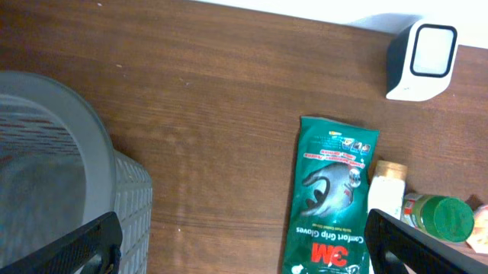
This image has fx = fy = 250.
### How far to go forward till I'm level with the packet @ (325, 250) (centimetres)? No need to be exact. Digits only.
21

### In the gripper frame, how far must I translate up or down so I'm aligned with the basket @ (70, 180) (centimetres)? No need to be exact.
down: 16

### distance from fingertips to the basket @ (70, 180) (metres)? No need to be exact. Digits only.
0.41

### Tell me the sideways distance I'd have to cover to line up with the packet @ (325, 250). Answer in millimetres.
right: 133

